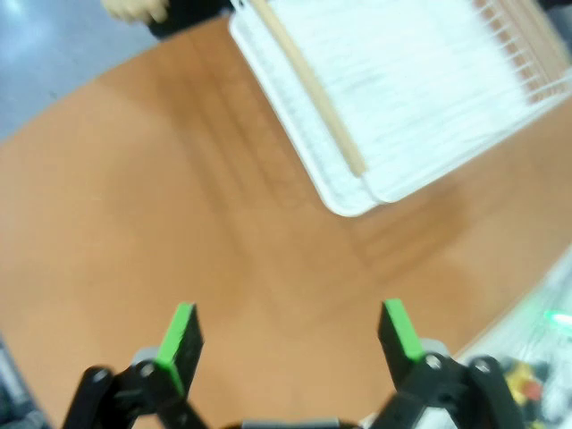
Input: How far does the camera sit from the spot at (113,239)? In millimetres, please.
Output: Somewhere near 352 mm.
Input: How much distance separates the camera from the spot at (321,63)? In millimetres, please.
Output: It's 397 mm away.
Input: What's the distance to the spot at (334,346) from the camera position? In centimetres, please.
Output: That's 37.9 cm.
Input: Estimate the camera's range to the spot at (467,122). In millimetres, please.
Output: Around 420 mm.
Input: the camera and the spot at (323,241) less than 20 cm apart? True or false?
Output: false
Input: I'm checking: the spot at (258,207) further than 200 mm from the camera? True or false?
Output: true
